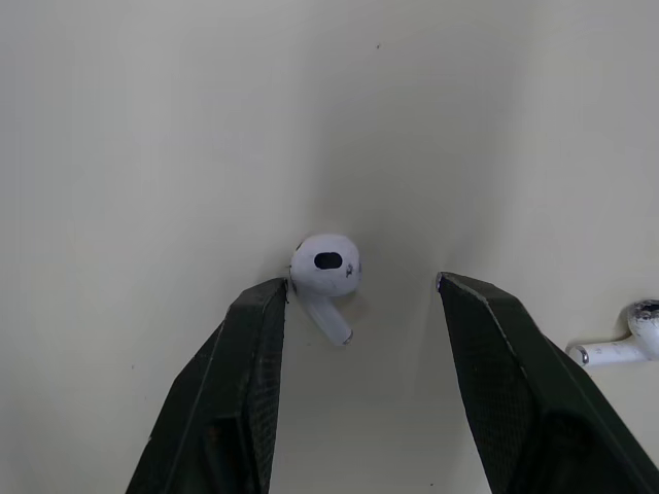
What is the depth value of the earbud seen at (326, 262) in centimeters? Leave out the unit.
Answer: 9.8
I want to know how far the earbud seen at (326, 262) is from the point at (325, 135). [centimeters] Leave out the unit.
Answer: 3.0
From where this photo was taken, how far away is the point at (356, 27) in centimeters? Leave out the unit.
Answer: 8.8
